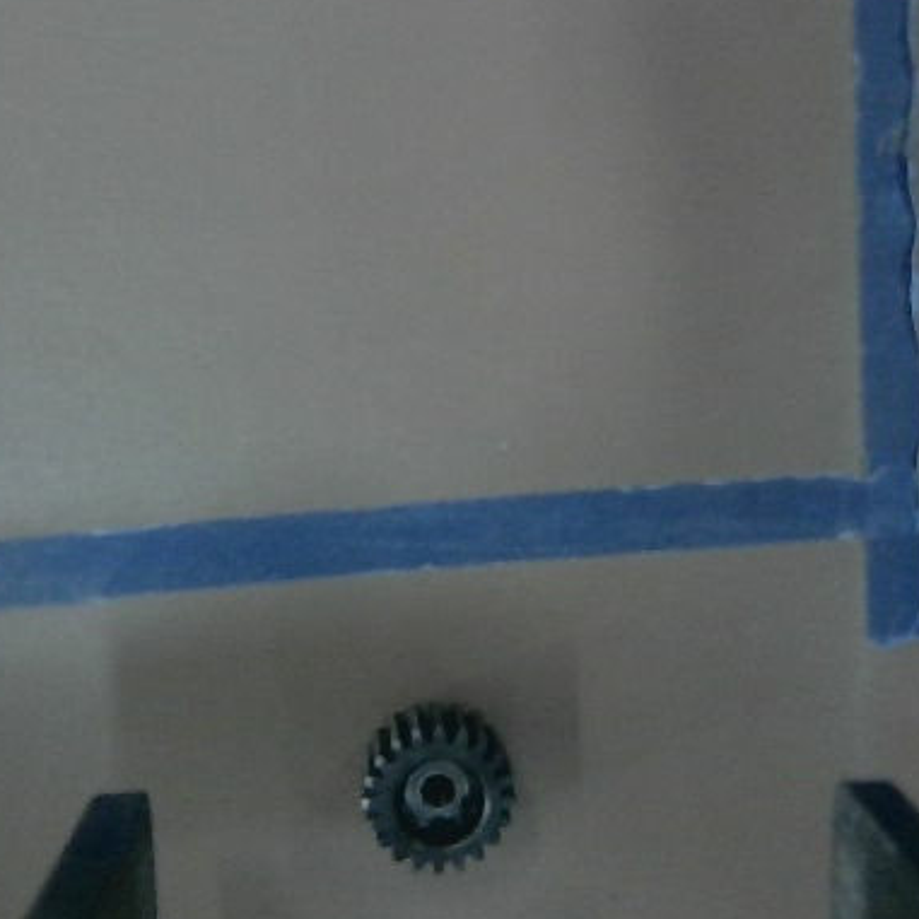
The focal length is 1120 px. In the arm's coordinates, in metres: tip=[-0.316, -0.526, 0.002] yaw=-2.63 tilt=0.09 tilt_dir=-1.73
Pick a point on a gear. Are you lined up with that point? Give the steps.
Gear: pixel (442, 780)
Where the gripper would land: (481, 804)
Offset right in the image: about -0.006 m
Offset up in the image: about 0.004 m
Image right, in the arm's axes = (cos(yaw), sin(yaw)) = (cos(-2.63), sin(-2.63)) = (-0.872, -0.490)
Image up, in the arm's axes = (-sin(yaw), cos(yaw)) = (0.490, -0.872)
Move = offset right * image right + offset up * image up = -0.006 * (-0.872, -0.490) + 0.004 * (0.490, -0.872) = (0.007, -0.001) m
Goal = tip + move = (-0.316, -0.526) + (0.007, -0.001) = (-0.309, -0.527) m
Distance to move = sqrt(0.007^2 + (-0.001)^2) = 0.007 m
Lined up (within 0.02 m)? 0.007 < 0.02, so yes
